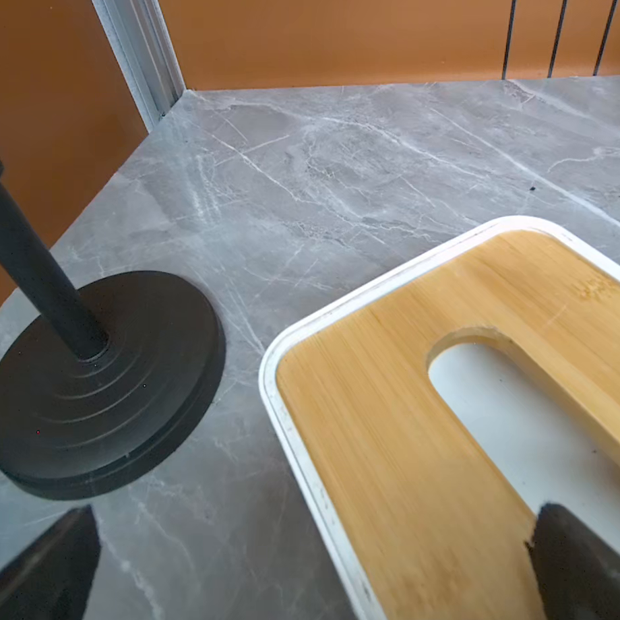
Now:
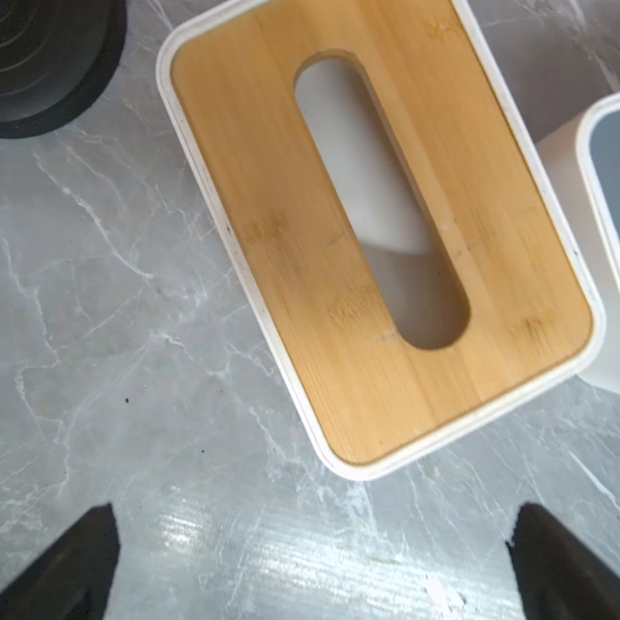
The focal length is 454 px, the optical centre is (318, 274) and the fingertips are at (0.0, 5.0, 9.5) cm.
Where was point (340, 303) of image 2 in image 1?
out of view
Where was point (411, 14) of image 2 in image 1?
[549, 282]
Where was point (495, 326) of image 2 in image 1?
out of view
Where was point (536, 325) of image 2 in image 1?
out of view
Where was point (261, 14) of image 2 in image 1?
[375, 307]
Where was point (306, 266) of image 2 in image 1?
out of view
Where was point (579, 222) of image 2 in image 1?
out of view
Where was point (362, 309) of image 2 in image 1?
out of view
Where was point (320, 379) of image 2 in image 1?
out of view
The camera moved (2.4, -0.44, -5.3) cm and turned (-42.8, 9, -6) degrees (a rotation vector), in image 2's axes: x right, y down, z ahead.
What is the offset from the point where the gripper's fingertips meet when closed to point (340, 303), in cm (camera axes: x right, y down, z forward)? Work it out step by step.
Match in image 1: out of view, so can't triangulate
Depth by eye ≈ 17.5 cm
Right of the camera = (x - centre x) * depth / focal length = (340 - 318) * 17.5 / 454 = 0.8 cm
Down from the camera = (y - centre y) * depth / focal length = (303 - 274) * 17.5 / 454 = 1.1 cm
From the fingertips = (right, down, depth) - fingertips = (0.8, 1.1, 17.5) - (0.0, 5.0, 9.5) = (0.8, -3.9, 8.0) cm
Between the fingers? no
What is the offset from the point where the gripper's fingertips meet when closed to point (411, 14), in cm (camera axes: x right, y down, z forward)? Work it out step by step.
Match in image 1: (549, 282)
Lens distortion: small
Corrected for the turn = (549, 282) rotated by (42.8, -9, 6) degrees = (534, -84)
Parallax in x = 534 - 411 = 123 px
Pixels from centre = 534 - 318 = 216 px
Depth = (focal length * move right - pixels from centre * move ahead) / parallax = (454 * 2.4 - 216 * (-5.3)) / 123 = (1089.6 - (-1144.8)) / 123 = 2234.4 / 123 = 18.2 cm
Right of the camera ≈ 3.7 cm
Down from the camera ≈ -9.8 cm
From the fingertips = (right, down, depth) - fingertips = (3.7, -9.8, 18.2) - (0.0, 5.0, 9.5) = (3.7, -14.8, 8.7) cm
Between the fingers? no
